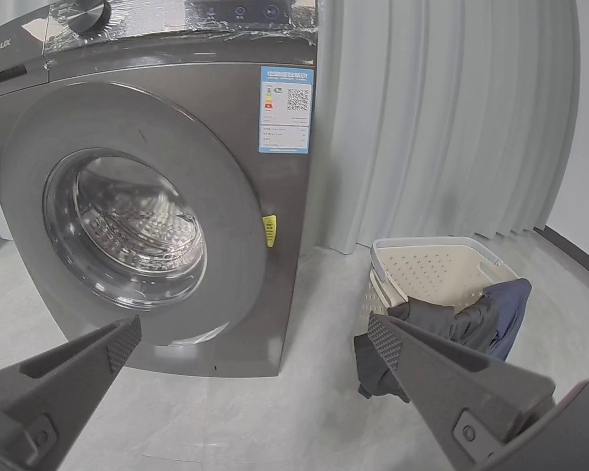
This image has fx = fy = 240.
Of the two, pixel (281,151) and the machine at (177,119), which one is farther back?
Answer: Pixel (281,151) is the more distant one.
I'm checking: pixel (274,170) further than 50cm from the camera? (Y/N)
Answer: N
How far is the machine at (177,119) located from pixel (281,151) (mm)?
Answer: Estimated: 139mm.
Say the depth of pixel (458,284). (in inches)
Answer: The camera is 28.3in from pixel (458,284).
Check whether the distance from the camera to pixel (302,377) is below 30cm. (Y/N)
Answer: N
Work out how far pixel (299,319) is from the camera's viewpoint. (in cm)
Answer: It's about 82.4cm away.
